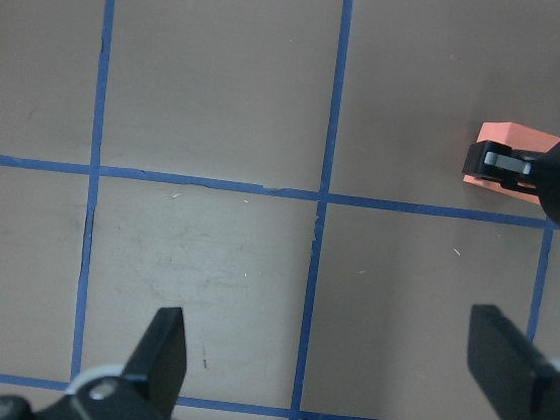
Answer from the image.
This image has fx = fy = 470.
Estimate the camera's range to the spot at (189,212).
Somewhere near 19.6 inches.

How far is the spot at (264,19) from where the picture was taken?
Around 18.8 inches.

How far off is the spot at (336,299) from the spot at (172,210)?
Around 7.7 inches.

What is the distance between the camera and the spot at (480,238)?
Somewhere near 19.4 inches.

